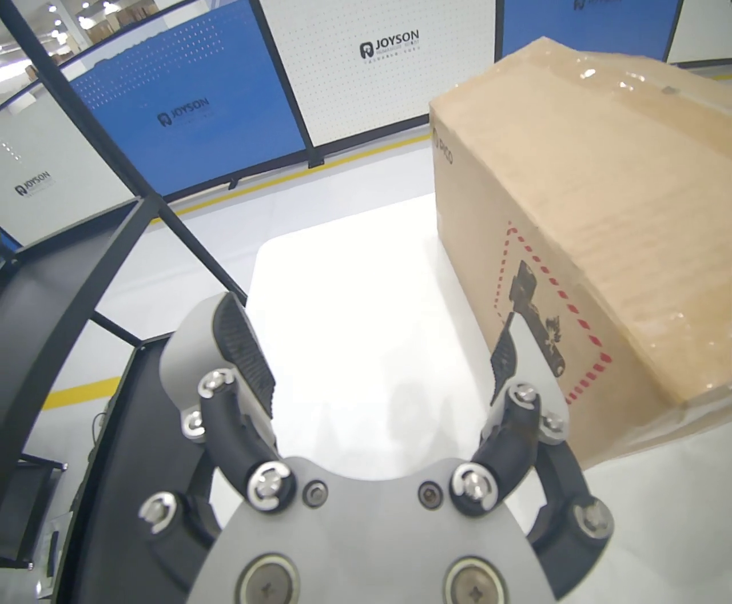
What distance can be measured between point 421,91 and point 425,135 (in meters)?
0.294

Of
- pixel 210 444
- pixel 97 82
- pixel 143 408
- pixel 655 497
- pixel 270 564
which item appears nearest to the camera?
pixel 270 564

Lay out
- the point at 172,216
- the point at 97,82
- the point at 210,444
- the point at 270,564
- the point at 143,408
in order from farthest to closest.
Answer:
1. the point at 97,82
2. the point at 143,408
3. the point at 172,216
4. the point at 210,444
5. the point at 270,564

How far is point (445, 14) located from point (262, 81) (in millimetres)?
1267

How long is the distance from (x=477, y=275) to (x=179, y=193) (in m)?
2.813

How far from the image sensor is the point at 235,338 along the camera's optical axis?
0.101m

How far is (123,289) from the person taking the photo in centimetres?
166.3

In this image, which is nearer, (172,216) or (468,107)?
(468,107)

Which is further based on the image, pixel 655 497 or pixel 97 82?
pixel 97 82

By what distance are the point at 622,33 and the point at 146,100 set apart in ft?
11.235

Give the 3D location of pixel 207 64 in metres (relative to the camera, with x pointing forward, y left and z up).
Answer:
(1.656, 1.084, 1.544)

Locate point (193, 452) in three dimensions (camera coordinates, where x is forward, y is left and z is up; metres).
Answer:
(0.080, 0.055, -0.046)

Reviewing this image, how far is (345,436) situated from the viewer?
0.247m

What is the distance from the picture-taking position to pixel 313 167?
217.6 centimetres

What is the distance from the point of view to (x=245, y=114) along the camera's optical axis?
1900 millimetres

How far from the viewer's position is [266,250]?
45.2 centimetres

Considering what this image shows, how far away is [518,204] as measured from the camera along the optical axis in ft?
0.488

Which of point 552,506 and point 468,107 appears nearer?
point 552,506

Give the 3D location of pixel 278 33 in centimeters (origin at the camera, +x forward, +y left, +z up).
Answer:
(159.8, 60.1, 168.0)

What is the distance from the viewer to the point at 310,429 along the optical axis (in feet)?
0.848

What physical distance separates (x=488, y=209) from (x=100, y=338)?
1976mm

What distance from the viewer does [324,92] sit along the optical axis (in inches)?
73.75

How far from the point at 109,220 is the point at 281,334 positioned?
40.6 cm
